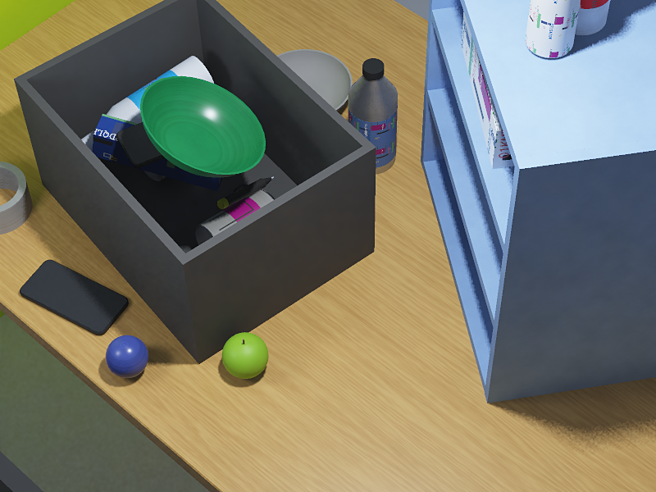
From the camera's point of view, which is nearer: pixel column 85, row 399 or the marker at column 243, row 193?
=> The marker at column 243, row 193, by the look of it.
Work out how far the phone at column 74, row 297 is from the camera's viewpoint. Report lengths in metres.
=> About 1.94 meters.
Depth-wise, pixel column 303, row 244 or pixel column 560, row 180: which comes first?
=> Looks like pixel column 560, row 180.
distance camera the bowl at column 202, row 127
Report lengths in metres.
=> About 1.91 meters.
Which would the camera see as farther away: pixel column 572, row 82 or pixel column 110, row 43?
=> Pixel column 110, row 43, it's more distant.
